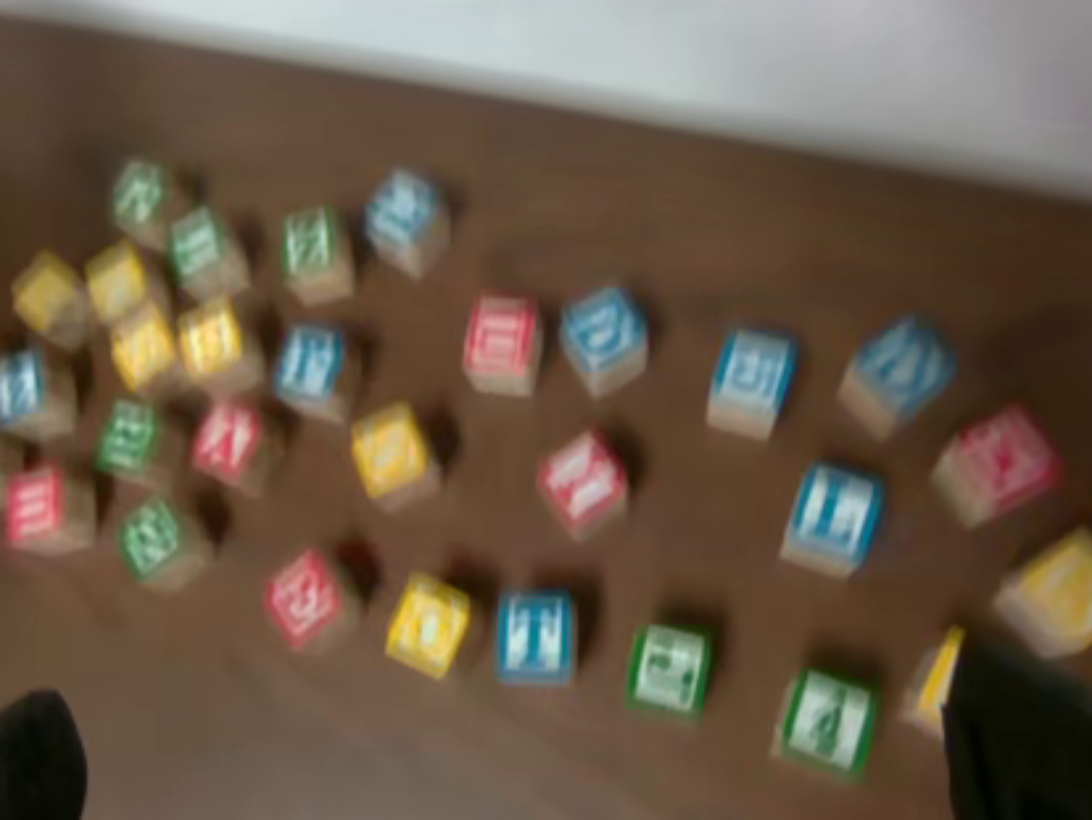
**To swap the places of the cube at (837, 512) and the wooden block at (584, 478), which way in the image must the wooden block at (584, 478) move, left or right?**
right

**From the camera's view, the wooden block at (584, 478) is not on which side of the cube at (837, 512): right or left?**
right

